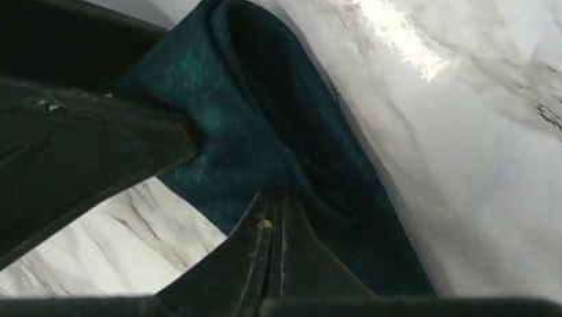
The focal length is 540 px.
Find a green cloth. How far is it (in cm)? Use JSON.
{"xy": [230, 67], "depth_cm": 13.3}
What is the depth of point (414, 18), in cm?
13.0
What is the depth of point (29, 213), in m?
0.13
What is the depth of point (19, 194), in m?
0.13
